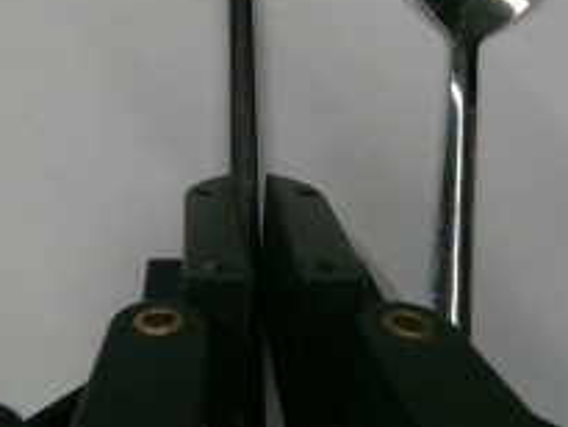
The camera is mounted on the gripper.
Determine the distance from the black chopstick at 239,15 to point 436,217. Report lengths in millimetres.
roughly 59 millimetres
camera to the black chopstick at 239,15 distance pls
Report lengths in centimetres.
roughly 13.1 centimetres
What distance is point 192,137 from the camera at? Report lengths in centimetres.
roughly 12.0 centimetres
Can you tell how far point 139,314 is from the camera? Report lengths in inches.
roughly 2.7 inches
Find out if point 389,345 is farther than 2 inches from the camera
yes
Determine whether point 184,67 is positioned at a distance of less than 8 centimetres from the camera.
no
